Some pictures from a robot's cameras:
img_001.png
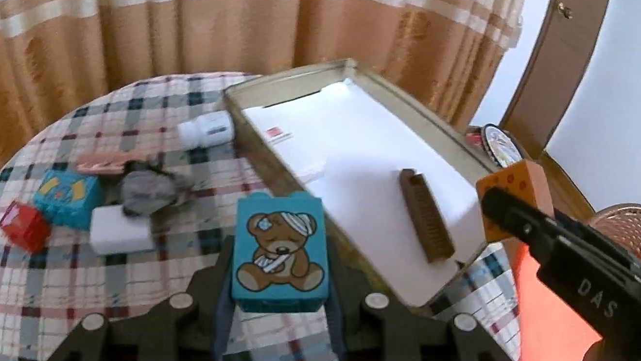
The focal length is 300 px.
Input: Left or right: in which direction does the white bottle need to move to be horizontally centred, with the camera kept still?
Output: Right
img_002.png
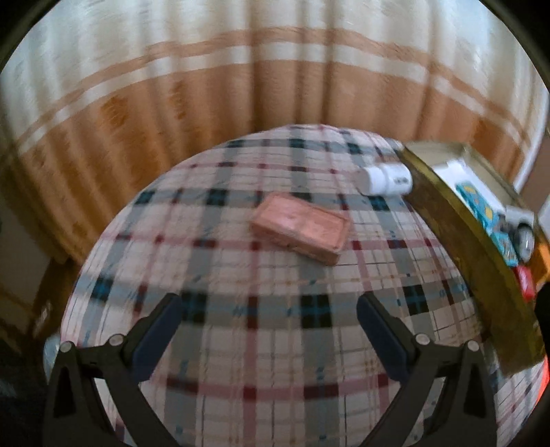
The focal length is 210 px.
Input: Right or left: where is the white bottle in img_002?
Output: Right
